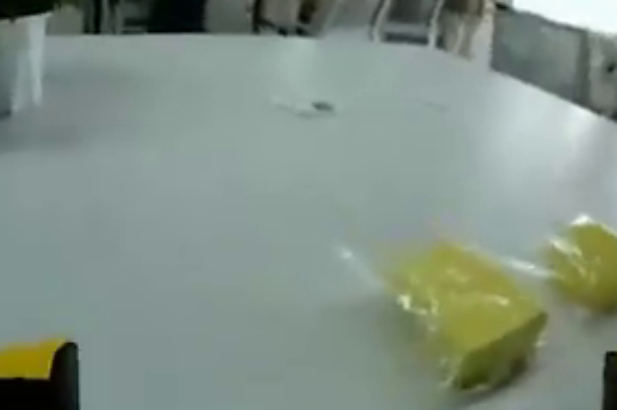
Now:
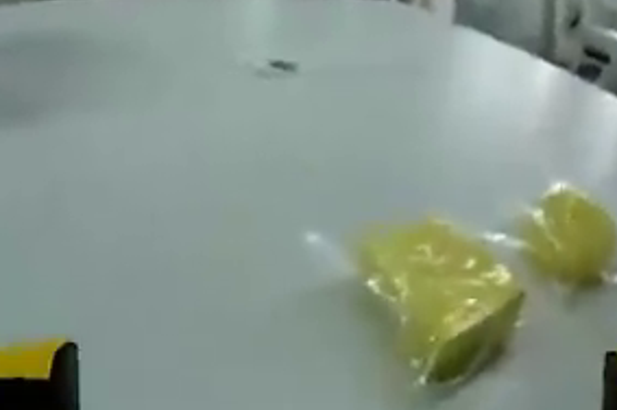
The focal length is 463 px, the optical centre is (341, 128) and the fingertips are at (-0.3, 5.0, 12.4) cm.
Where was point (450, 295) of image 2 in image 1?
[473, 309]
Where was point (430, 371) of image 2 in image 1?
[453, 381]
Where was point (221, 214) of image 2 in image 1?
[257, 235]
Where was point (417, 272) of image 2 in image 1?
[442, 288]
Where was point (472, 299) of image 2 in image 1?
[494, 315]
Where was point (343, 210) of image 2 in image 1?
[373, 236]
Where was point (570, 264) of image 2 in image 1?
[592, 290]
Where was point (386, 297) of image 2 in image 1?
[416, 311]
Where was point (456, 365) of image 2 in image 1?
[478, 377]
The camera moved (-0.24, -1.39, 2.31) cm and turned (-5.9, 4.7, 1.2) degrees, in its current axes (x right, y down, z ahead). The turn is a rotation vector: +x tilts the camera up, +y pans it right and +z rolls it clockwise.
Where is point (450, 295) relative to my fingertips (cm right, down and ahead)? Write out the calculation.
Match in image 1: (473, 309)
Lens distortion: too large to triangulate
Estimated depth ≈ 24.2 cm
Right of the camera ≈ 6.1 cm
Down from the camera ≈ 9.3 cm
Offset = (right, down, depth) - fingertips = (6.1, 9.3, 24.2) - (-0.3, 5.0, 12.4) = (6.4, 4.3, 11.8) cm
Would closing now pinch that exact spot? no
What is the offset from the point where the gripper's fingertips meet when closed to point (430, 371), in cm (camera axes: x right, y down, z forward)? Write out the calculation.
Match in image 1: (453, 381)
Lens distortion: too large to triangulate
Estimated depth ≈ 22.0 cm
Right of the camera ≈ 4.8 cm
Down from the camera ≈ 13.0 cm
Offset = (right, down, depth) - fingertips = (4.8, 13.0, 22.0) - (-0.3, 5.0, 12.4) = (5.1, 8.0, 9.6) cm
Would closing now pinch that exact spot? no
